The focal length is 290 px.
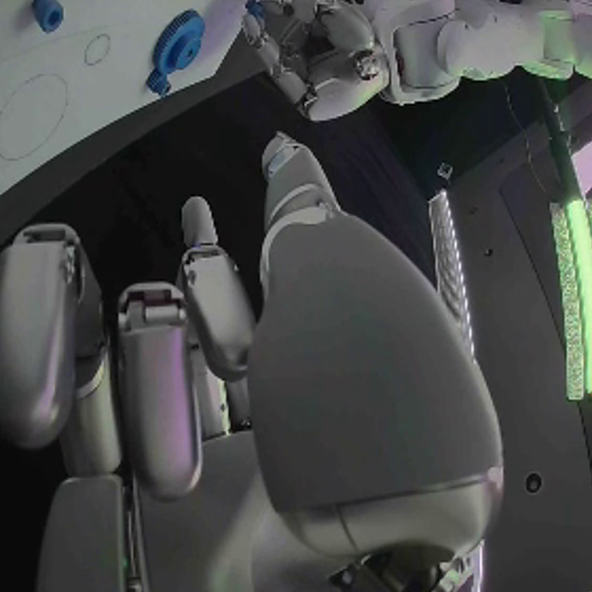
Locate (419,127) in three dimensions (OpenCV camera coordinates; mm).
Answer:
(1360, -1423, 2693)

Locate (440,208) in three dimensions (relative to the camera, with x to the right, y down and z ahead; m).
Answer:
(1.672, -0.774, 2.966)

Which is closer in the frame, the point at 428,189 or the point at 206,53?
the point at 206,53

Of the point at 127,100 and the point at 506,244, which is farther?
the point at 506,244

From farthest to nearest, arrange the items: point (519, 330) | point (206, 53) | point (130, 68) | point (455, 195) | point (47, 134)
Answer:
point (455, 195)
point (519, 330)
point (206, 53)
point (130, 68)
point (47, 134)

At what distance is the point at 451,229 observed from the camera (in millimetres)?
2700

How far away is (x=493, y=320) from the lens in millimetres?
1876

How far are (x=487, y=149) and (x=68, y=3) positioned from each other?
3549 mm

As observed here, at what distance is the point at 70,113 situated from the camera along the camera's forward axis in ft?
0.546

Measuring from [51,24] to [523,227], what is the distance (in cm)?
277.7

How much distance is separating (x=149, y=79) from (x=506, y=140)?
138.24 inches

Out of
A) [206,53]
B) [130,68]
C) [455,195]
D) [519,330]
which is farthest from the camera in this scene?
[455,195]

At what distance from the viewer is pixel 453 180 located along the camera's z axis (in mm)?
2933

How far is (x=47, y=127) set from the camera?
15.2 cm

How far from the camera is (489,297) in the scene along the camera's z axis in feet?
6.521

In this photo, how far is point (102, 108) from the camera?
0.202 meters

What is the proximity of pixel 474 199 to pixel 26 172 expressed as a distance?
324.8cm

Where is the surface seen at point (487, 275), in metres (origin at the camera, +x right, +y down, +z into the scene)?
(1.606, -0.102, 2.088)

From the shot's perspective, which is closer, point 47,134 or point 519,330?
point 47,134

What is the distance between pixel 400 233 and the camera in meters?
2.115

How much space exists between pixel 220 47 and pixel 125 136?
0.165 meters

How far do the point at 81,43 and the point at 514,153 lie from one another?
3377 millimetres

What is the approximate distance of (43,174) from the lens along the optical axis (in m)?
0.193
